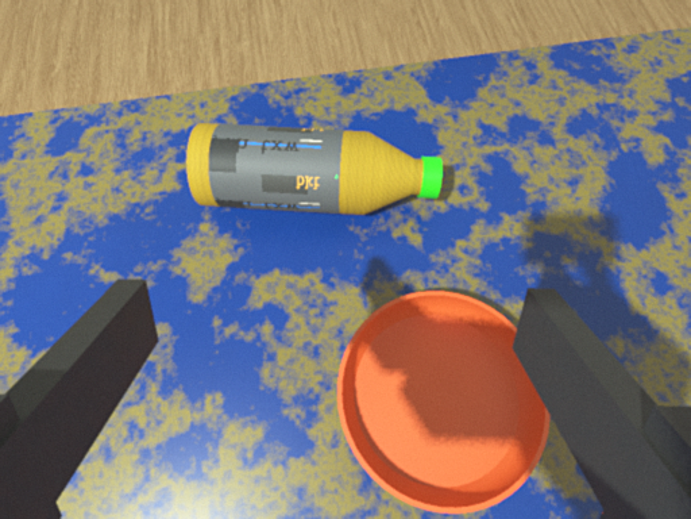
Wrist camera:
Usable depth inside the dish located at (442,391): 2.1 cm
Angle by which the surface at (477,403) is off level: 0 deg
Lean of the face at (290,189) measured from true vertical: 29 deg
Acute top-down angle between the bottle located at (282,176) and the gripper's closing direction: 3 deg
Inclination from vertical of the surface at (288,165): 61 deg
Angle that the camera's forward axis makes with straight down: 23 deg
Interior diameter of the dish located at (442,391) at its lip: 12.2 cm
